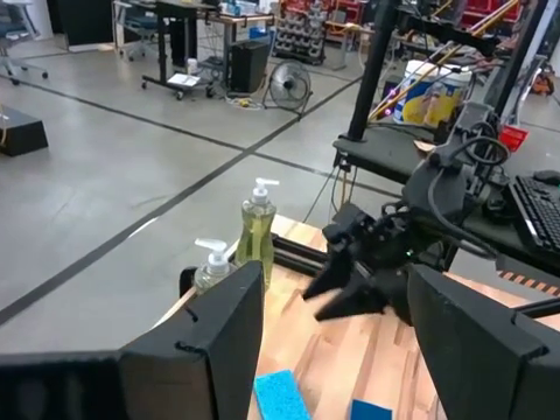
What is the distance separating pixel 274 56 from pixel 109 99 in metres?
2.421

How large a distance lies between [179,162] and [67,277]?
1353 millimetres

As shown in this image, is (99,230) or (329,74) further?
(329,74)

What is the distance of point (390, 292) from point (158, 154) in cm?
298.3

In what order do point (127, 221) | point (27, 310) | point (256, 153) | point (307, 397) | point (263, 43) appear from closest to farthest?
point (307, 397) → point (27, 310) → point (127, 221) → point (256, 153) → point (263, 43)

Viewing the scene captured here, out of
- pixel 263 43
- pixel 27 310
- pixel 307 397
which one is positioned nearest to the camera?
pixel 307 397

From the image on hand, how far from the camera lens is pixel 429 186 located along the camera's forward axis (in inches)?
16.42

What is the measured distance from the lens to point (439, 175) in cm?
42.7

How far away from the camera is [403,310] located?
39.2 centimetres

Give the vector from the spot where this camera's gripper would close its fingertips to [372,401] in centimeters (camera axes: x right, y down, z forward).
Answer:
(13.2, 28.9, 48.5)

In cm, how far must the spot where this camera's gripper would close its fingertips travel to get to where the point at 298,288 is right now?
70.6

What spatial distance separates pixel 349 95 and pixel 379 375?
4872 millimetres

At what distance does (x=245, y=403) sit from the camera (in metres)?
0.088

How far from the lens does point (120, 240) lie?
7.163ft

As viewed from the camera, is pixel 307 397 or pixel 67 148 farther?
pixel 67 148

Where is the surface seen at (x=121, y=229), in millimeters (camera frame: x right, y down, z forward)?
(-920, 114, 2276)

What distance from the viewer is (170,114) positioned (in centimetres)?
384.1

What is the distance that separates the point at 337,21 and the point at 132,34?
9.751 feet

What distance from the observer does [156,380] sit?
1.79 inches

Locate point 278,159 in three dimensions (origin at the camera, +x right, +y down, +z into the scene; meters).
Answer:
(-0.008, -0.436, 3.274)

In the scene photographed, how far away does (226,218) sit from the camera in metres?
2.467

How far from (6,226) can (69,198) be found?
37.9 centimetres

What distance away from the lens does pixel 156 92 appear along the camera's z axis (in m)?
4.366

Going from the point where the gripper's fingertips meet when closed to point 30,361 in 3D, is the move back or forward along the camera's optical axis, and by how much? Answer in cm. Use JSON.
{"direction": "back", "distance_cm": 7.1}

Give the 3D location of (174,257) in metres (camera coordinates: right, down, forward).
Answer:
(-0.574, 0.260, 2.116)

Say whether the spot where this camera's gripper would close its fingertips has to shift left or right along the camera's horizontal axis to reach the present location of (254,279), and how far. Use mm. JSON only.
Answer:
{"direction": "left", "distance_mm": 24}
